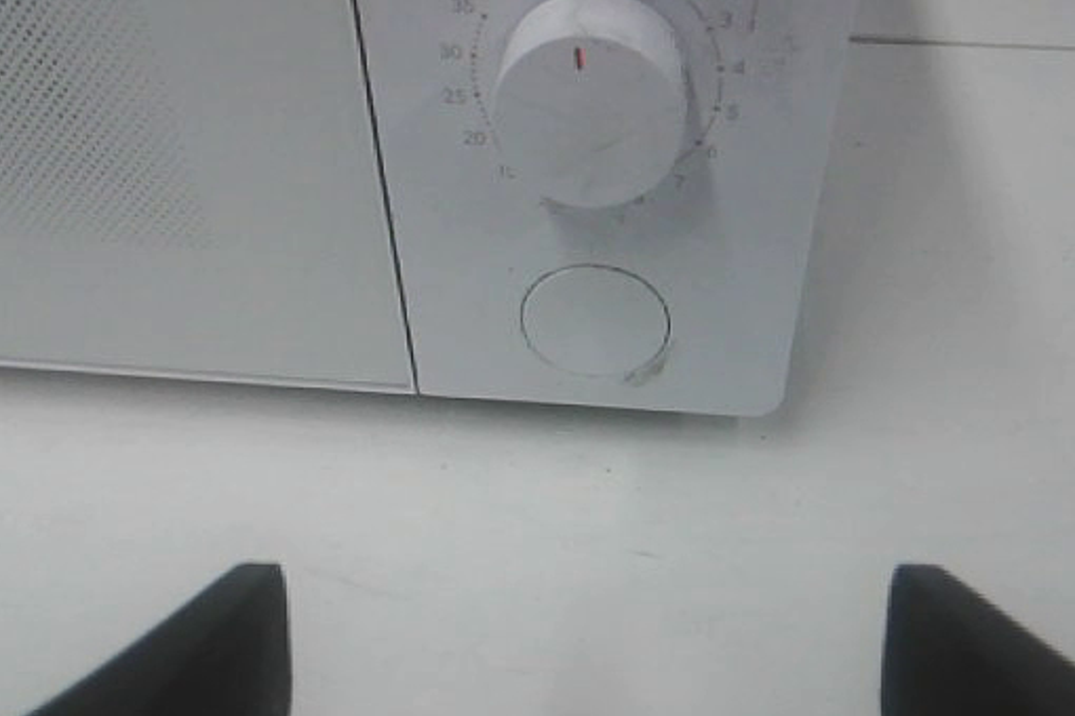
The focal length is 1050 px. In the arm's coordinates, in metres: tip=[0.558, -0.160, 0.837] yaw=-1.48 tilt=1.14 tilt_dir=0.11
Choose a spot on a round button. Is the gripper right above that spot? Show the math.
Round button: pixel (593, 321)
Where the gripper would land: below the picture
Offset right in the picture ≈ 0.001 m
Offset up in the picture ≈ 0.119 m
Picture right, in the arm's axes = (cos(yaw), sin(yaw)) = (cos(-1.48), sin(-1.48)) = (0.091, -0.996)
Picture up, in the arm's axes = (-sin(yaw), cos(yaw)) = (0.996, 0.091)
Move = offset right * picture right + offset up * picture up = 0.001 * (0.091, -0.996) + 0.119 * (0.996, 0.091) = (0.119, 0.010) m
Goal = tip + move = (0.558, -0.160) + (0.119, 0.010) = (0.677, -0.150) m
Length of the move = sqrt(0.119^2 + 0.010^2) = 0.119 m
Lined up (within 0.02 m)? 0.119 >= 0.02, so no
